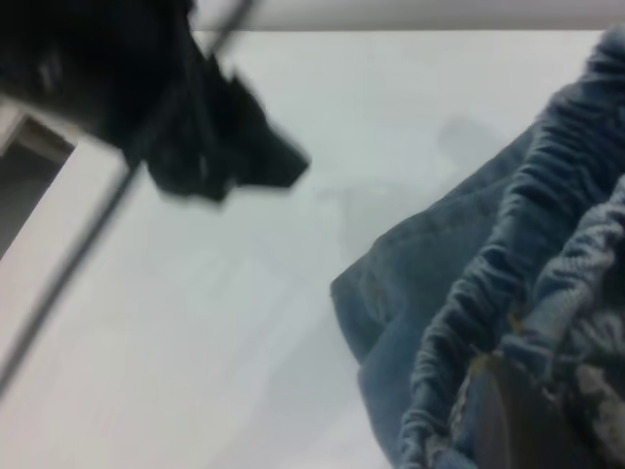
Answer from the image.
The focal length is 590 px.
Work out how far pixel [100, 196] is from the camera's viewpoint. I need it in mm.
702 millimeters

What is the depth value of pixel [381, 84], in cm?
48.1 centimeters

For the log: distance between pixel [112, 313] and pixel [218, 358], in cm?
17.0 centimeters

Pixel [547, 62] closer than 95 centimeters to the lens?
Yes

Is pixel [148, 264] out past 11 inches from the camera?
Yes

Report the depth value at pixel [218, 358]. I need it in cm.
44.4 centimeters

